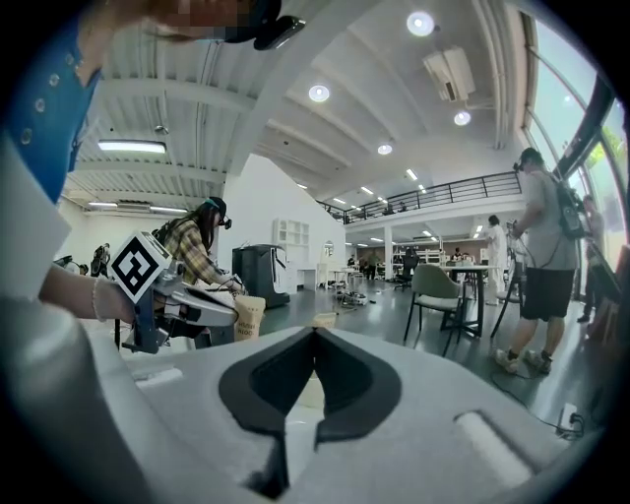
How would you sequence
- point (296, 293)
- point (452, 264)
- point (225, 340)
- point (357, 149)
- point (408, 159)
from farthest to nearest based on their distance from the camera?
point (357, 149) → point (408, 159) → point (296, 293) → point (452, 264) → point (225, 340)

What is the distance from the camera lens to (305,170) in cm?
766.0

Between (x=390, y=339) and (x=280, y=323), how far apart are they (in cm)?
133.4

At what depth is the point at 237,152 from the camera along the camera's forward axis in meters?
1.787

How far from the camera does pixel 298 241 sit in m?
4.044

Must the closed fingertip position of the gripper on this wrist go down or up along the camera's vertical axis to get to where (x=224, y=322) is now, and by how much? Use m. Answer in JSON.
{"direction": "down", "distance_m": 0.052}

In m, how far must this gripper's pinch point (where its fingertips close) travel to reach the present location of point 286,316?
2.162

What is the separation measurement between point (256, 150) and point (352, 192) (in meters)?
5.907

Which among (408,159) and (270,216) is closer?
(270,216)

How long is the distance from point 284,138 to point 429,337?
762.5cm

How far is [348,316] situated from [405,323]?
797 mm

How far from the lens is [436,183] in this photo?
14.773 feet

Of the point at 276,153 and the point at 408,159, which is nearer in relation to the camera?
the point at 408,159

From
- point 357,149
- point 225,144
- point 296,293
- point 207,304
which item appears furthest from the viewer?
point 357,149

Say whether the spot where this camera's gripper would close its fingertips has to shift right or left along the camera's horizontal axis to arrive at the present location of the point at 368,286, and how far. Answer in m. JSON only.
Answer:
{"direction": "right", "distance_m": 1.630}

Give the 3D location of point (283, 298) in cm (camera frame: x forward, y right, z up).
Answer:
(247.4, -59.7, -79.3)

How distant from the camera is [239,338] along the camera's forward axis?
0.213m

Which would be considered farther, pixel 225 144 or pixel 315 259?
pixel 315 259

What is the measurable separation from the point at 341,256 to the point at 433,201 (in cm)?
418.6

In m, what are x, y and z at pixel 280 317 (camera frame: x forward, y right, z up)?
(1.991, -0.534, -0.922)

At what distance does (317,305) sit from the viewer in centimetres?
259.7

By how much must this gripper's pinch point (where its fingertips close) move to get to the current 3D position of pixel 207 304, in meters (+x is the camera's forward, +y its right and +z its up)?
(0.072, -0.151, -0.021)

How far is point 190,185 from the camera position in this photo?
2.785 metres

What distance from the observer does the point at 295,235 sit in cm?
398.0

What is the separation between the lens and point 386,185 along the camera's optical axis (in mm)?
7625

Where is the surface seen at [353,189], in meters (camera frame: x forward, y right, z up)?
(7.612, 1.992, 3.480)

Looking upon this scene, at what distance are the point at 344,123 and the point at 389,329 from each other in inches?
271.67
